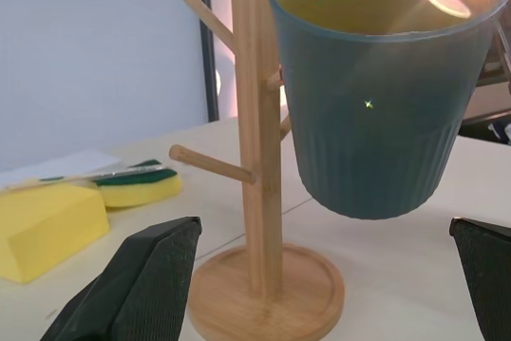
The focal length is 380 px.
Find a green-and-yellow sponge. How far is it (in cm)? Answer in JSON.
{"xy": [132, 191], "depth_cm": 44.1}
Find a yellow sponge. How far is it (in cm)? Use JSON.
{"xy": [41, 225], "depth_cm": 32.9}
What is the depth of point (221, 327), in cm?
26.4
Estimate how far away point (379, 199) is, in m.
0.166
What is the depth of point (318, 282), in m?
0.305
